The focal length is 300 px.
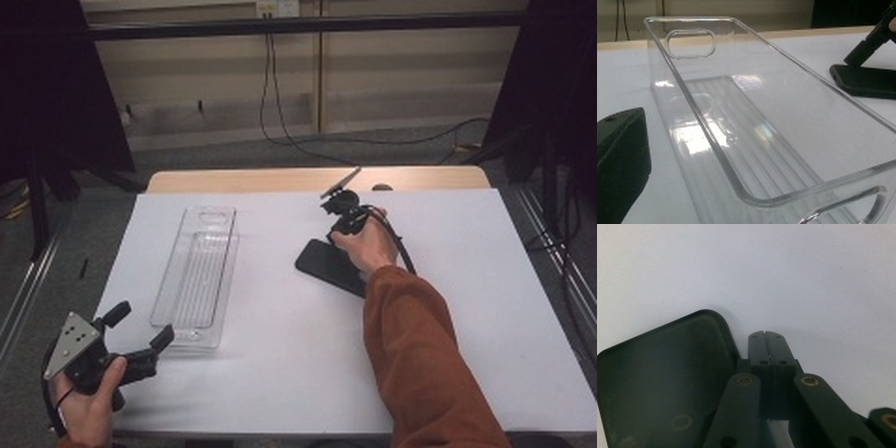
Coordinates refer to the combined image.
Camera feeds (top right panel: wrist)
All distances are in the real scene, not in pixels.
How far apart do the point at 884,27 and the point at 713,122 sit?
248mm

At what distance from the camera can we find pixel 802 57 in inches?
17.90

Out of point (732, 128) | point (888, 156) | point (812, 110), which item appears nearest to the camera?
point (888, 156)

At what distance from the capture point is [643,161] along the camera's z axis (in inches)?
3.54

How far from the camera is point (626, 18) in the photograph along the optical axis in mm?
1401

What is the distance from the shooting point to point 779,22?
6.149 ft

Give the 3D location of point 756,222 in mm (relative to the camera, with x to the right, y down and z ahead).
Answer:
(4, 42, 114)

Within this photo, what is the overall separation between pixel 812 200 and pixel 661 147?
167 millimetres

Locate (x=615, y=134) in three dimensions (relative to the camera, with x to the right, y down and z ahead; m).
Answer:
(-0.033, 0.006, 0.075)

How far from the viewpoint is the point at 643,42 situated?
19.79 inches

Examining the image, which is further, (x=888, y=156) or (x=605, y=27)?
(x=605, y=27)

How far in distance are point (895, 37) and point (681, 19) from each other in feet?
0.863

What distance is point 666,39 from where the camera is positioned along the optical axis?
310 mm

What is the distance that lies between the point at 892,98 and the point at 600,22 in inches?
53.92

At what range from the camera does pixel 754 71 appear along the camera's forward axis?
30.1 centimetres

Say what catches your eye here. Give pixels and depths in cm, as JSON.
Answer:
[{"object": "tray", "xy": [819, 189], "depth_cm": 11.6}]

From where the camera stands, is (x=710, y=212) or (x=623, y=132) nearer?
(x=623, y=132)

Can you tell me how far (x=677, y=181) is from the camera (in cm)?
22.2
